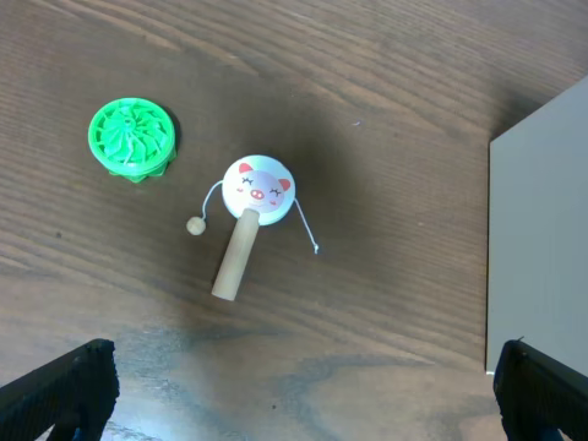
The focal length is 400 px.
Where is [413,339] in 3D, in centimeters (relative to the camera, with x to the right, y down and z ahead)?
(8.3, 8.3, 27.5)

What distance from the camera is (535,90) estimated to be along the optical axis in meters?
0.361

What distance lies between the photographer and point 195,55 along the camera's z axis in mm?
302

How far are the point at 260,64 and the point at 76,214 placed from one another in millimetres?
173

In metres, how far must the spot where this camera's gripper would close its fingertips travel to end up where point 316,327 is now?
0.174

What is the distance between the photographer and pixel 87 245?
251mm

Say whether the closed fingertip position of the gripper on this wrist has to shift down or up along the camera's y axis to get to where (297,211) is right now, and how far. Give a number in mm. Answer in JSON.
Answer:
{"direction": "up", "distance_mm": 40}

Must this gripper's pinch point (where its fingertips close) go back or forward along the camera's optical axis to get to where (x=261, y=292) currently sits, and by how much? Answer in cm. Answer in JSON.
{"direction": "forward", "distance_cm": 16.9}

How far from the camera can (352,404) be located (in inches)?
10.07

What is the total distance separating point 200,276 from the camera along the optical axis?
0.851ft

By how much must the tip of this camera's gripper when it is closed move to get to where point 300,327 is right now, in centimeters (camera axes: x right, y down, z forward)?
(0.4, 3.7, 16.8)

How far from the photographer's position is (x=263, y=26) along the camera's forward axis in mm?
321

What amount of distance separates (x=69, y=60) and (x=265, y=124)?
145 millimetres

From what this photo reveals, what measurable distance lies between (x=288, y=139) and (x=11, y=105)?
0.188 meters

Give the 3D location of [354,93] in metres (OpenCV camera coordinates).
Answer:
(0.049, -0.102, 0.320)

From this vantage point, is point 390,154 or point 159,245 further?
point 390,154

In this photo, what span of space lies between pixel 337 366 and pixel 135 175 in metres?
0.179

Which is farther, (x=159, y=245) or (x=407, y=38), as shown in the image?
(x=407, y=38)

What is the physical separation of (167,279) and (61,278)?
62 mm

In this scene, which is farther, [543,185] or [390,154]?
[390,154]

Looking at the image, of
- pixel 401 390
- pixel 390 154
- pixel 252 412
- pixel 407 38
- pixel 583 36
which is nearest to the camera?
pixel 252 412

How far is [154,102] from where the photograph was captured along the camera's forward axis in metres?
0.286

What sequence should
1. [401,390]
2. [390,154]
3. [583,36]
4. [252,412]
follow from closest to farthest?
[252,412] < [401,390] < [390,154] < [583,36]

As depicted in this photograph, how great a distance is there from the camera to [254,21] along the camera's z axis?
0.321 m

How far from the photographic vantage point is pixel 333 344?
0.865 ft

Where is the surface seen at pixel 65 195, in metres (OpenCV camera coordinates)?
(-0.147, -0.016, 0.257)

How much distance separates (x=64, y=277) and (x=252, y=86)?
0.186 meters
